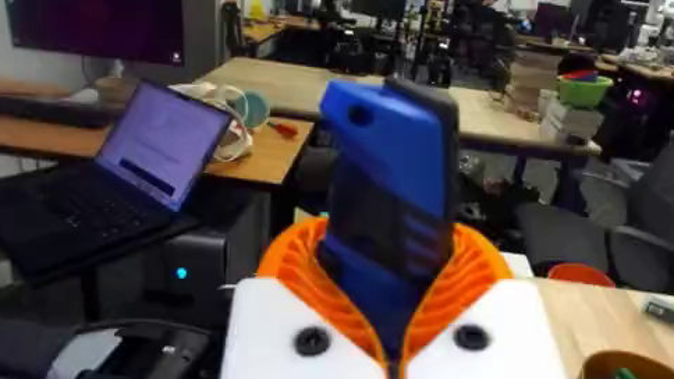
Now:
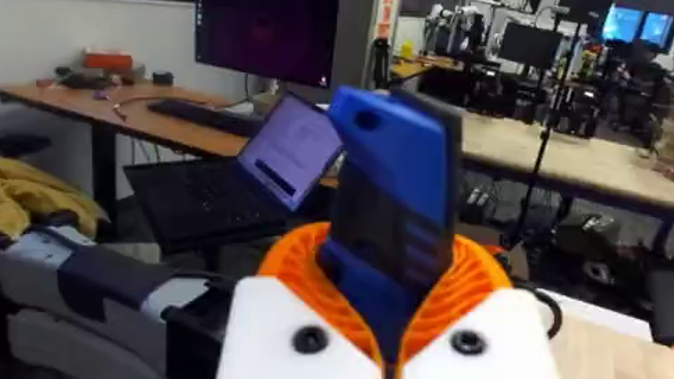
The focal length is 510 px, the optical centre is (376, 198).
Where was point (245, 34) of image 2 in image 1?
[73, 10]
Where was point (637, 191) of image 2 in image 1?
[498, 134]
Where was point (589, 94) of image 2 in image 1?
[444, 45]
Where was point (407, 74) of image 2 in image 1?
[262, 37]
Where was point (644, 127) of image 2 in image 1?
[489, 68]
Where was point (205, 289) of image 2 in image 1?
[118, 340]
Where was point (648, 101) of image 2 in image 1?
[491, 43]
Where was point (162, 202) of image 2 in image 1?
[16, 226]
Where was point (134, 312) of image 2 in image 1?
out of view
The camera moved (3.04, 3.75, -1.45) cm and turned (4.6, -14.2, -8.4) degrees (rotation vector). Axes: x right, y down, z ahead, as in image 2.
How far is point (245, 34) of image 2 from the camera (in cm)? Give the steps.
Same point in image 1: (73, 10)
Lens distortion: small
With the camera's turn undone = (73, 10) rotated by (-4.6, 14.2, 8.4) degrees = (253, 43)
Parallax in y = 43 − 34 = 9 px, too small to triangulate
Depth ≈ 187.5 cm
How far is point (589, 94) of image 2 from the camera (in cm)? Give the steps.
Same point in image 1: (444, 45)
Lens distortion: small
With the camera's turn undone = (444, 45) rotated by (-4.6, 14.2, 8.4) degrees = (597, 101)
Parallax in x = 597 − 589 = 8 px, too small to triangulate
Depth ≈ 280.1 cm
